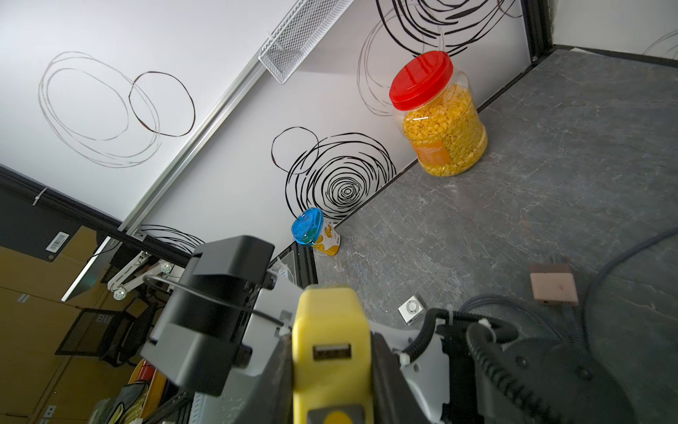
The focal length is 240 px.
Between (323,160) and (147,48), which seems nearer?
(147,48)

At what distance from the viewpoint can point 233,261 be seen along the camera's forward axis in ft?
0.51

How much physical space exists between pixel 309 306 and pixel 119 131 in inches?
24.42

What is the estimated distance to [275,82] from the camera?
50.0 cm

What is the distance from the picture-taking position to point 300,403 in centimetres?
7.5

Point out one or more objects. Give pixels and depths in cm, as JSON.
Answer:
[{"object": "pink block charger", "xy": [554, 288], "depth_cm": 29.4}, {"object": "yellow USB charger", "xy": [329, 340], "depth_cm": 7.6}]

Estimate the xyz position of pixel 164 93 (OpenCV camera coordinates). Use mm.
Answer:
(-329, -217, 466)

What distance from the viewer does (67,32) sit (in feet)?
1.29

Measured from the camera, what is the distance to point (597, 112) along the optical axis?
1.265ft

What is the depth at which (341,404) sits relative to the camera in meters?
0.07

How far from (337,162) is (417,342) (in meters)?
0.50

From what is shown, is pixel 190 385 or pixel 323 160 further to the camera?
pixel 323 160

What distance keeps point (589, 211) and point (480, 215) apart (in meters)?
0.13

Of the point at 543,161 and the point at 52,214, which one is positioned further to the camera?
the point at 52,214

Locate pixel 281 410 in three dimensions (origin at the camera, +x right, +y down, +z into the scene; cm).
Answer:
(-1.4, 5.1, 6.5)

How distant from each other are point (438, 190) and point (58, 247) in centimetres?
95.1

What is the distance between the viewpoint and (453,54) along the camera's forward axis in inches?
20.95

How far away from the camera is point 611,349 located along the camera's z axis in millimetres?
259
